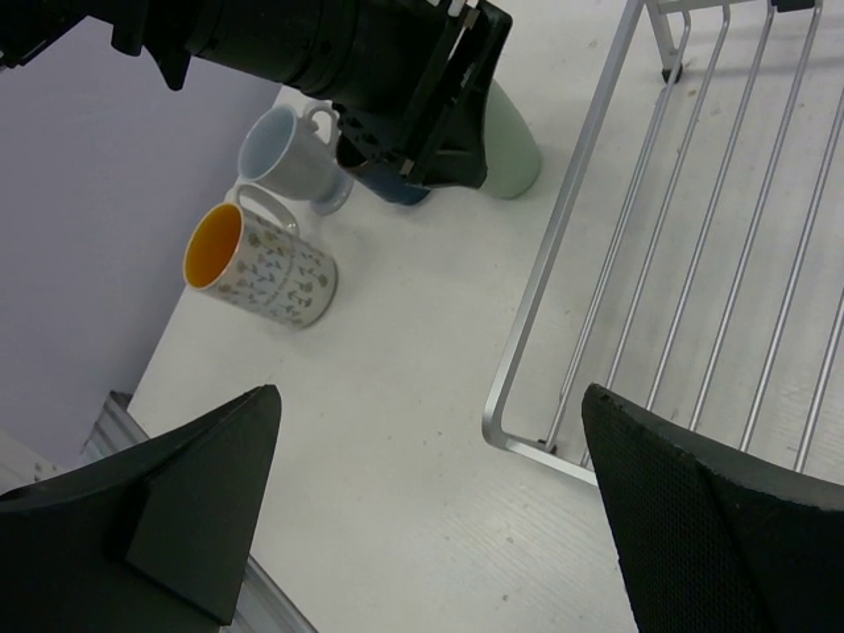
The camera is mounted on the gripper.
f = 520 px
A hand sweeping in sideways from the left side of the frame would come level with which one first, the dark blue mug or the pale green tumbler?
(A) the dark blue mug
(B) the pale green tumbler

(A) the dark blue mug

Which way do you tap the pale green tumbler, right or left in this view, to open the gap between it and the dark blue mug?
(A) right
(B) left

(A) right

